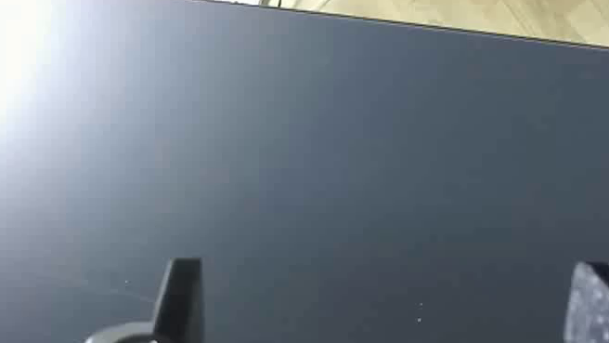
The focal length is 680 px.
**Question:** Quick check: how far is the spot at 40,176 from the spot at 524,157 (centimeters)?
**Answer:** 37.1

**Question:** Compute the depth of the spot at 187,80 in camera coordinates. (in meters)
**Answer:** 0.502

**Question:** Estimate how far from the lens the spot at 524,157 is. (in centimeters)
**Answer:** 47.7

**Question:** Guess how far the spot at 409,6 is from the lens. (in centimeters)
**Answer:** 139.0

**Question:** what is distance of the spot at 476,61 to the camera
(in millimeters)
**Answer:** 467

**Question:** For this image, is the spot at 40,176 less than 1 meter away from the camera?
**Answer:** Yes.

